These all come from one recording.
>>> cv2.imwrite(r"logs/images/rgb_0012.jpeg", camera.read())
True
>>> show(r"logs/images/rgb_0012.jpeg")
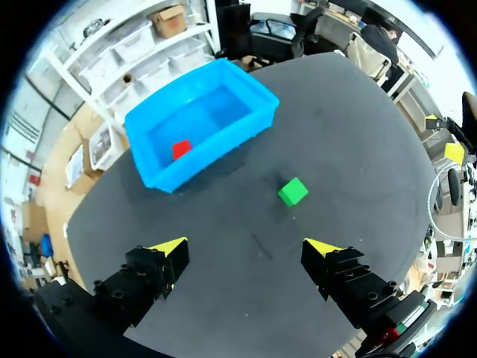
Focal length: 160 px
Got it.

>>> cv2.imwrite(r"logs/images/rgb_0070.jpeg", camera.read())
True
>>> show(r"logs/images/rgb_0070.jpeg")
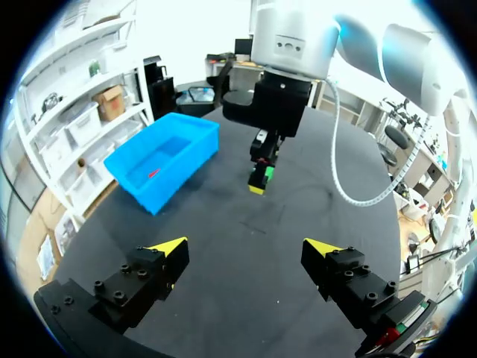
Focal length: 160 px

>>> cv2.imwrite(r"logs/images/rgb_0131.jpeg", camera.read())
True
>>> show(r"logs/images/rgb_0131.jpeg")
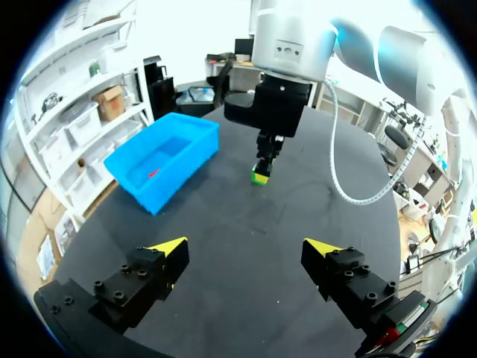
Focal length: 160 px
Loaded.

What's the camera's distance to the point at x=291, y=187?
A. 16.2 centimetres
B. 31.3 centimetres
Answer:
B
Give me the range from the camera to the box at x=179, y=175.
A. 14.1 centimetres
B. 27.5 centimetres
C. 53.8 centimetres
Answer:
B
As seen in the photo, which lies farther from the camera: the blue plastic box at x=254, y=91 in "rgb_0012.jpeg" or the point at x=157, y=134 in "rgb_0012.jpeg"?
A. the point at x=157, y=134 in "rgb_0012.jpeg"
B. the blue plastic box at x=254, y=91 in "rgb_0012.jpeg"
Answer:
A
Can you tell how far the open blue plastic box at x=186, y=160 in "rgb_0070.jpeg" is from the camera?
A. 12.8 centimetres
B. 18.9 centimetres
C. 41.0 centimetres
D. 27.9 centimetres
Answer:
D
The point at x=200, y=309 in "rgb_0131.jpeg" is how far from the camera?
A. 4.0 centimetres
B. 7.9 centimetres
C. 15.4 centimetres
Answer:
C
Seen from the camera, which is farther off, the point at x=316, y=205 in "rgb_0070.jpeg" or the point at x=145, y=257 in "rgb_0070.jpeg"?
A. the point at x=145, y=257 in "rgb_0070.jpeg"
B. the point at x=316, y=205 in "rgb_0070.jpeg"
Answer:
B
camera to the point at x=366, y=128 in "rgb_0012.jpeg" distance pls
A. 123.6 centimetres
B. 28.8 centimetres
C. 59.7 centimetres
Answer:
B
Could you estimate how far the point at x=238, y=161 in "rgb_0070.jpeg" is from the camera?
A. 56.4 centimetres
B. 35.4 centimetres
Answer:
B
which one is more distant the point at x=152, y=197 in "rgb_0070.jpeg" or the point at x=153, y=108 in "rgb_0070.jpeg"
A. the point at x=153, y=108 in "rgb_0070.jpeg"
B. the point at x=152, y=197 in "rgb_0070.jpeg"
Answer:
A
